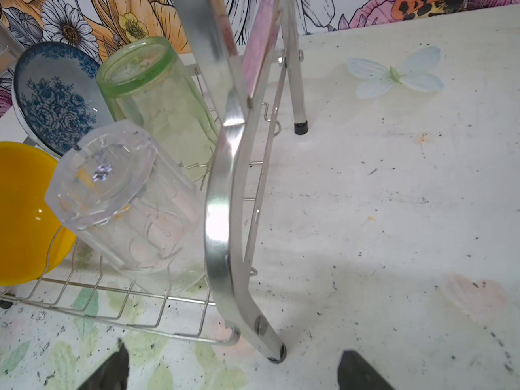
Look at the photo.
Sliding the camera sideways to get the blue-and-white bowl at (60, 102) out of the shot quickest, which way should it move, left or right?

right

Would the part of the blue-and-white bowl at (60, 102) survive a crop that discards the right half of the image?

yes

